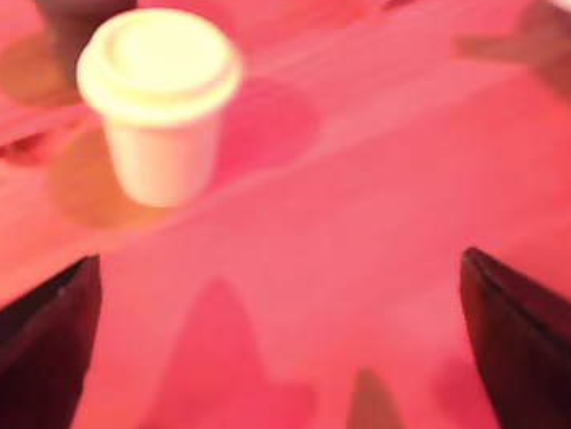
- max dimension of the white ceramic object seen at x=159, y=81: 2in.
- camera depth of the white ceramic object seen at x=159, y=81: 6in.
